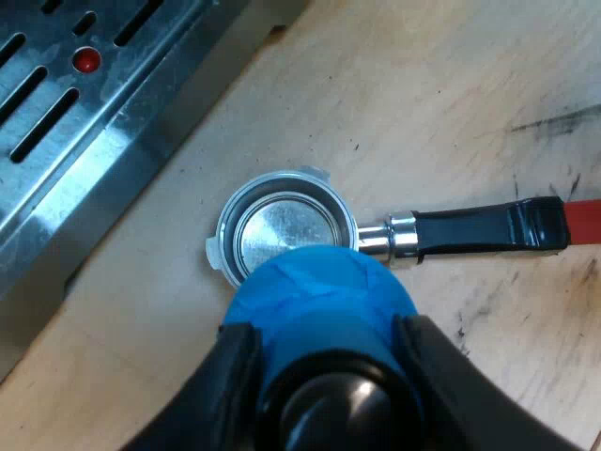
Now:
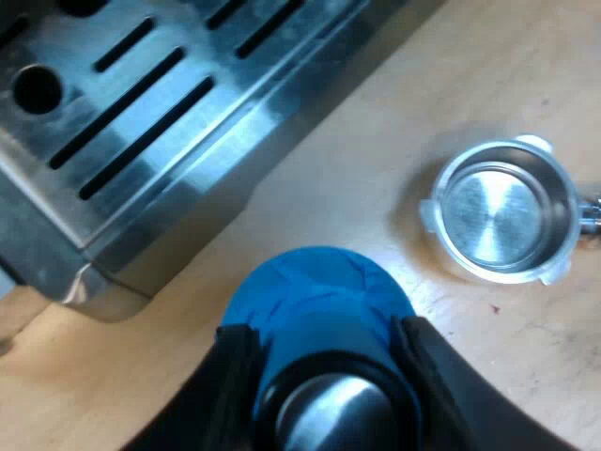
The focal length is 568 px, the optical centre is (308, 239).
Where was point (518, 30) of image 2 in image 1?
[321, 86]
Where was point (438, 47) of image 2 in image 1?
[247, 112]
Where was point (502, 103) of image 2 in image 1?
[317, 155]
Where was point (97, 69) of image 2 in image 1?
out of view
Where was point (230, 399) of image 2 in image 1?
on the gripper
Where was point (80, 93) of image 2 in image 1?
out of view
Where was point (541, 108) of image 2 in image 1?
[354, 154]
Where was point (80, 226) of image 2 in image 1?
out of view
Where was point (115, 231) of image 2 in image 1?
out of view
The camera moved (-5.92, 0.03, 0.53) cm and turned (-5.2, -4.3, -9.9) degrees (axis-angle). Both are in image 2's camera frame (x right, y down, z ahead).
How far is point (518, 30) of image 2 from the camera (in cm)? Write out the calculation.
Same point in image 1: (321, 86)
Lens distortion: small
With the camera's turn undone = (321, 86) rotated by (5.2, 4.3, 9.9) degrees = (396, 37)
Disparity in x = 396 - 518 = -122 px
Pixels from centre = 396 - 308 = 88 px
Depth = (focal length · move right - pixels from centre · move ahead) / disparity = (568 · (-5.92) - 88 · 0.53) / (-122) = (-3362.56 - 46.64) / (-122) = -3409.2 / (-122) = 27.9 cm
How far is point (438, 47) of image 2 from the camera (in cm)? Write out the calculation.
Same point in image 1: (247, 112)
Lens distortion: small
With the camera's turn undone = (247, 112) rotated by (5.2, 4.3, 9.9) degrees = (316, 52)
Disparity in x = 316 - 438 = -122 px
Pixels from centre = 316 - 308 = 8 px
Depth = (focal length · move right - pixels from centre · move ahead) / disparity = (568 · (-5.92) - 8 · 0.53) / (-122) = (-3362.56 - 4.24) / (-122) = -3366.8 / (-122) = 27.6 cm
